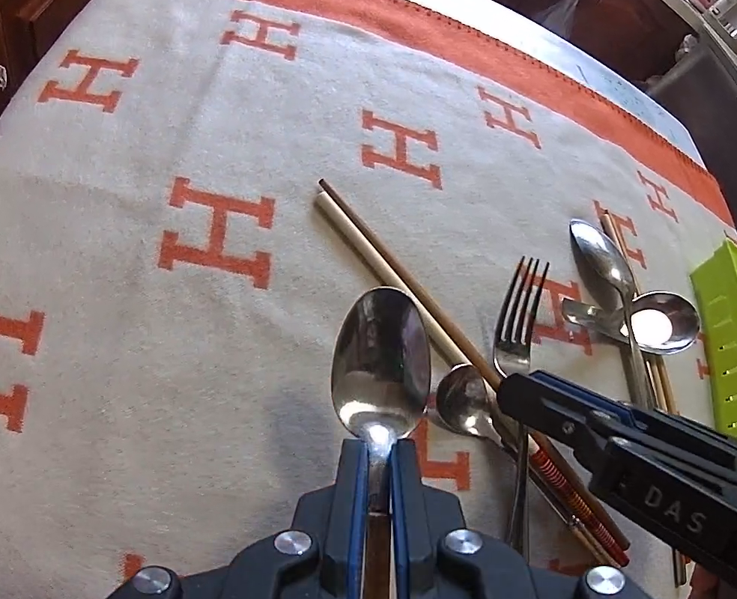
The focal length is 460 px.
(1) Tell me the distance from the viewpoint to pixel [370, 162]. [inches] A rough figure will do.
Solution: approximately 9 in
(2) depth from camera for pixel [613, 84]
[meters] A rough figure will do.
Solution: approximately 0.44 m
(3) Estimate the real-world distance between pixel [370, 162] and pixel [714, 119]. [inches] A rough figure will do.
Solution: approximately 40 in
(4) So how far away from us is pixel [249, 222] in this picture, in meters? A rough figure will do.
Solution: approximately 0.19 m
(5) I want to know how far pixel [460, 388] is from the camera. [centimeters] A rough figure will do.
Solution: approximately 18 cm
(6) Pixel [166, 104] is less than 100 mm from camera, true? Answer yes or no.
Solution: no
